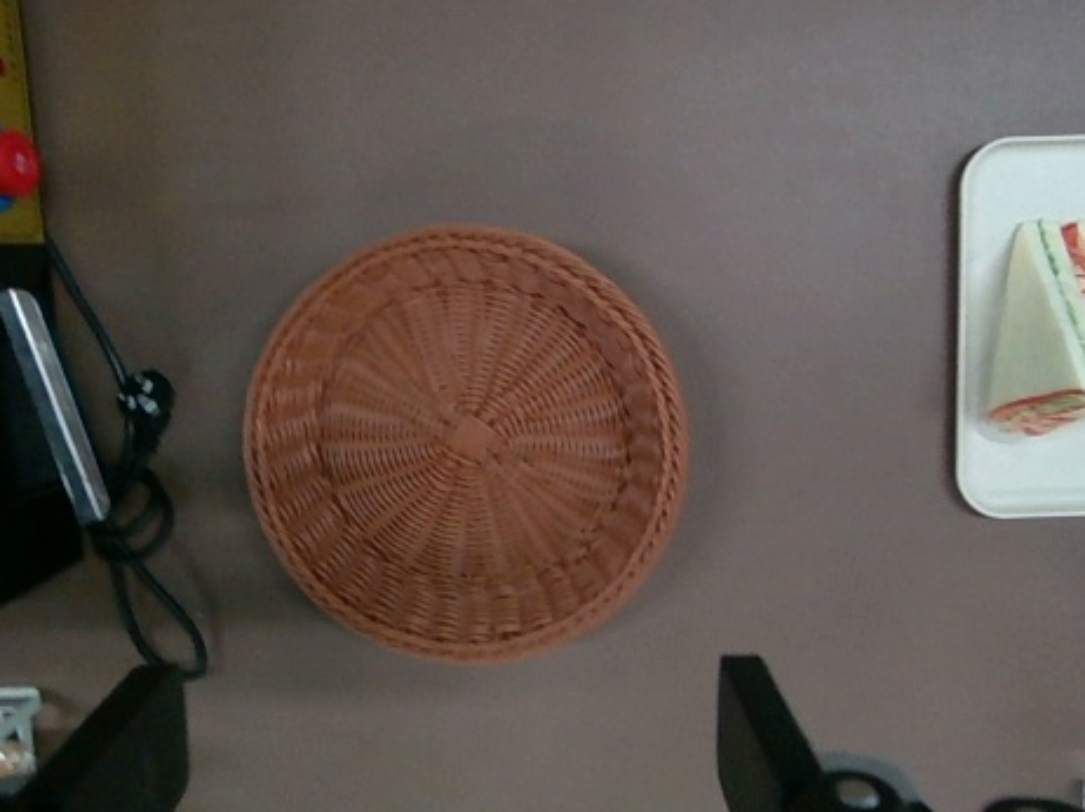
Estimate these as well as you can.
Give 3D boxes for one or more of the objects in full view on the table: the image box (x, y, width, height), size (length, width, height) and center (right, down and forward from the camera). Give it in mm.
1. round wicker basket: [244, 225, 444, 437]; [285, 283, 55]; [-49, 25, 633] mm

